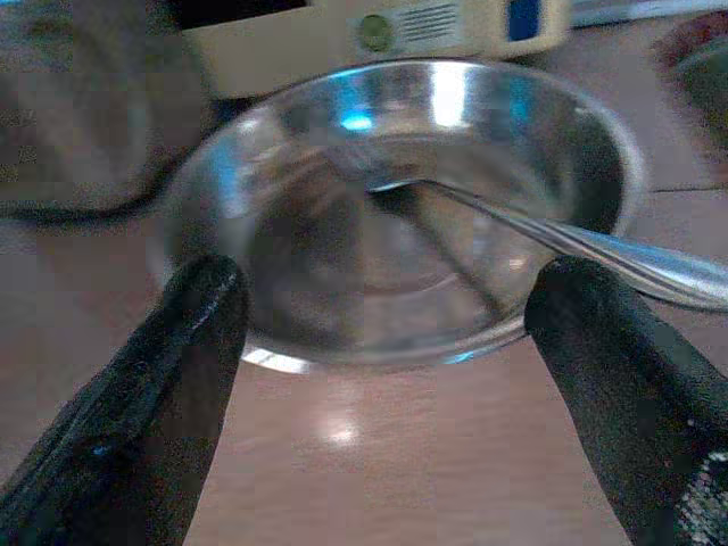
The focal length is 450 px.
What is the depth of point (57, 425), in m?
0.059
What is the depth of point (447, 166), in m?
0.202
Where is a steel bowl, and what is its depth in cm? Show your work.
Position in the image: (405, 279)
Edge pixels: (153, 241), (641, 189)
Apparent span = sqrt((641 - 153)^2 + (241 - 189)^2) = 491 px
True span: about 17.9 cm
Depth = focal length * true span / apparent span = 450 * 17.9 / 491 = 16.4 cm
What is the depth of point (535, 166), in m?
0.189
